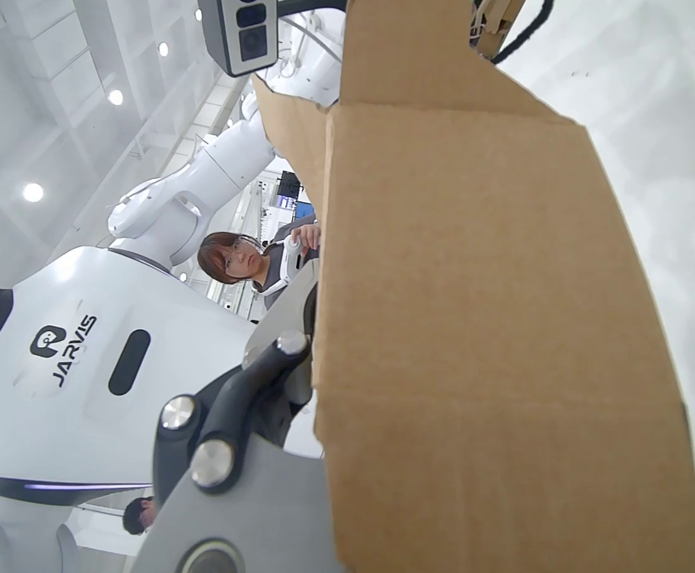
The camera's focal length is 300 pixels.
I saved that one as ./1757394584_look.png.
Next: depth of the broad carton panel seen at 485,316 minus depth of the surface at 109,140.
-4.06 m.
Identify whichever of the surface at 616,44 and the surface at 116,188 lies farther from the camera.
The surface at 116,188.
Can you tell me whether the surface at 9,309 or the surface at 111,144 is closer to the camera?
The surface at 9,309.
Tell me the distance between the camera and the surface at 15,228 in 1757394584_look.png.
3.24 m.
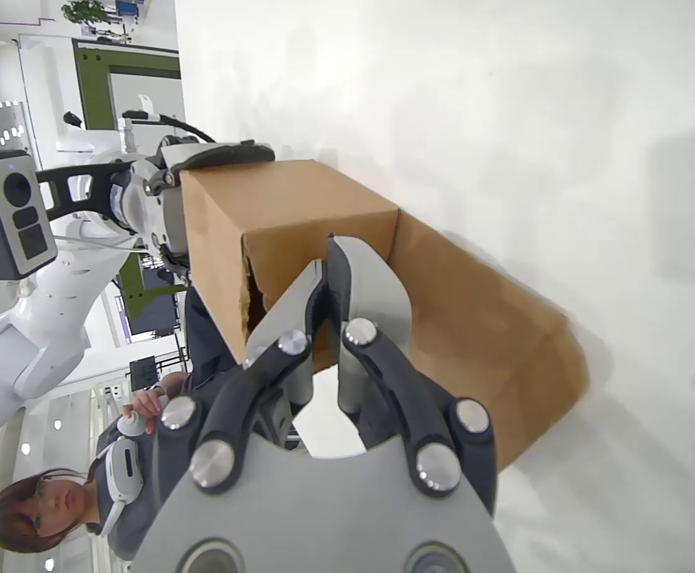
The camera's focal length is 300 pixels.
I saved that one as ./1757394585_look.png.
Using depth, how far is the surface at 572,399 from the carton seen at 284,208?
0.13 m.
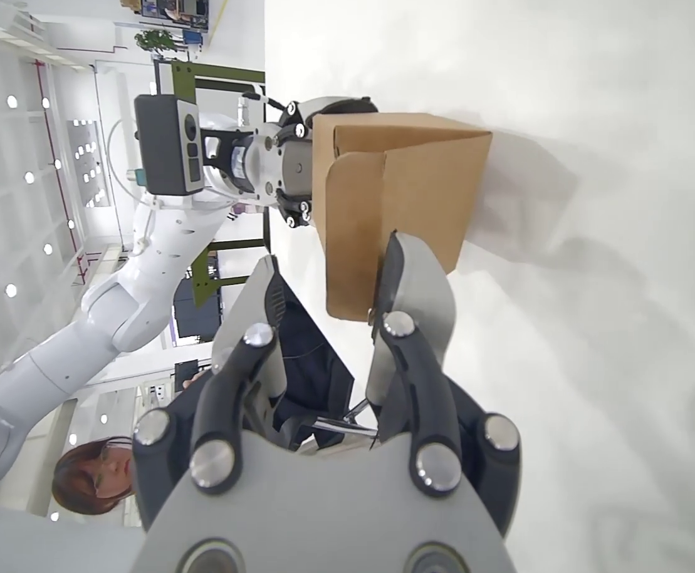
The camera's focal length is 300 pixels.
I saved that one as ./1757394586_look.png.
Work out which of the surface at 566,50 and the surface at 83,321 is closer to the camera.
The surface at 566,50.
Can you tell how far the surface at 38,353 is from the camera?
0.39 m.
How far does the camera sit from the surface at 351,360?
0.41 m.
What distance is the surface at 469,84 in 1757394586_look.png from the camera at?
0.18 m.
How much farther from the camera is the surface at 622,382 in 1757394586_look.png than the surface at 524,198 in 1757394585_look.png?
0.04 m.
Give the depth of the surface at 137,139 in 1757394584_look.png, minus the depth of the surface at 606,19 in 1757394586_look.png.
4.40 m.
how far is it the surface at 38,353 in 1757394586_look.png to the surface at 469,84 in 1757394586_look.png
0.61 m.
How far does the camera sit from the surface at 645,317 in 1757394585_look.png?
0.08 m.
